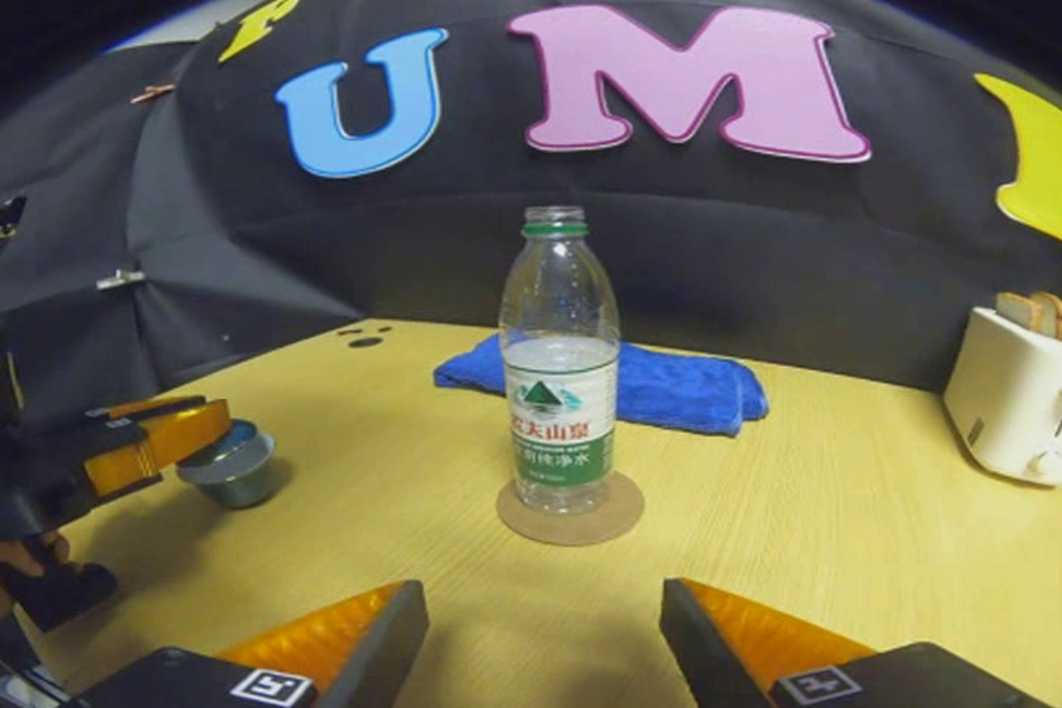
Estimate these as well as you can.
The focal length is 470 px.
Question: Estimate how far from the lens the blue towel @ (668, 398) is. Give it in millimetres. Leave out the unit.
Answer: 398

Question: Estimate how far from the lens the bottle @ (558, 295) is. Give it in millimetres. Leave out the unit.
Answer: 224

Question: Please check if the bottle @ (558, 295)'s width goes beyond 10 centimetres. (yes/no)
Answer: No

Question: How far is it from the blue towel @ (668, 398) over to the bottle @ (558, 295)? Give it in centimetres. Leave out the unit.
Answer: 20.7

